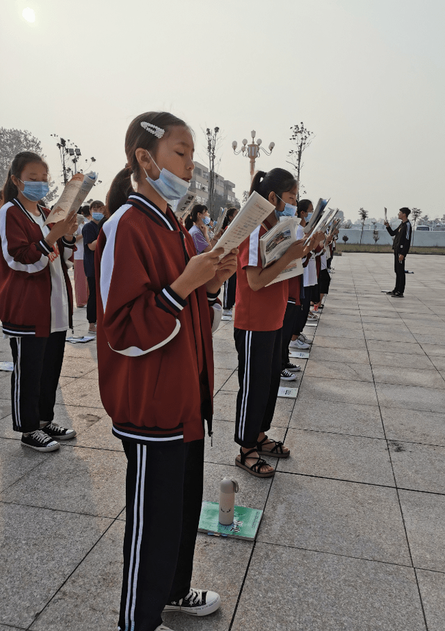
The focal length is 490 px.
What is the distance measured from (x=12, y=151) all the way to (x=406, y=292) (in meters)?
56.7

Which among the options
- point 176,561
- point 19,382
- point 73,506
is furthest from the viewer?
point 19,382

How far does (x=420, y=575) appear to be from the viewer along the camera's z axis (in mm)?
2227

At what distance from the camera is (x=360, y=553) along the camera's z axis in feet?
7.77

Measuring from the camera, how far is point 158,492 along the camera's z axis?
1595 millimetres

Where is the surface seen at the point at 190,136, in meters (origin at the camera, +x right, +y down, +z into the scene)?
(-0.11, -0.60, 1.65)

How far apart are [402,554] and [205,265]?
1827 millimetres

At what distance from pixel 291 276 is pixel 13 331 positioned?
1896 mm

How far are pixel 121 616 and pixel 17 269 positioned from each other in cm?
224

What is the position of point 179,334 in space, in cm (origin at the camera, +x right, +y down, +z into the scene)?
(-13, 6, 153)

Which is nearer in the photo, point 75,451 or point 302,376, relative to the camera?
point 75,451

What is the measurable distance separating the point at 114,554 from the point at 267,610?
763mm

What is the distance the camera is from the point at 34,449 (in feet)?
11.2

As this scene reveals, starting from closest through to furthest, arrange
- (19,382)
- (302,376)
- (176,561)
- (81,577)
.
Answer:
(176,561)
(81,577)
(19,382)
(302,376)

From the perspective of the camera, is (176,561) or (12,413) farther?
(12,413)

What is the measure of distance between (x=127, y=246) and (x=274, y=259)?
5.11 feet

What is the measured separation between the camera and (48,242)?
3189 millimetres

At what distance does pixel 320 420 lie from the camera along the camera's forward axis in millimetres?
4133

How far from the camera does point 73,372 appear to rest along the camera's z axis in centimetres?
538

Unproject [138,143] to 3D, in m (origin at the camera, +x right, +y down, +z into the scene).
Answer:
(-0.28, -0.56, 1.62)

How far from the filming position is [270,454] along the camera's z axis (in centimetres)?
338

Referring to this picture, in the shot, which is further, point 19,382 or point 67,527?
point 19,382

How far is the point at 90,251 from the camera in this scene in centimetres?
734
